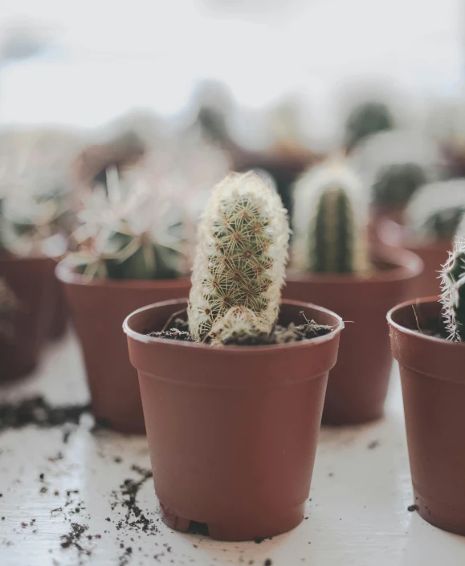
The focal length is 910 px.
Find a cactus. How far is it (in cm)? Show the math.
Position in the image: (239, 255)
Opposite edges: (207, 335), (255, 173)
Apparent size = sqrt((255 - 207)^2 + (335 - 173)^2) = 169 px
Physical size ≈ 4.4 cm
Depth = focal length * physical size / apparent size = 910 * 4.4 / 169 = 23.7 cm
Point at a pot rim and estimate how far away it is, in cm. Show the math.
Position in the image: (230, 348)
Opposite edges: (123, 330), (340, 331)
Apparent size = sqrt((340 - 123)^2 + (331 - 330)^2) = 217 px
Physical size ≈ 5.4 cm
Depth = focal length * physical size / apparent size = 910 * 5.4 / 217 = 22.6 cm
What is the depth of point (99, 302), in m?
0.288
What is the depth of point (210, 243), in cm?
23.8
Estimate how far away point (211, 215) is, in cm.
24.0
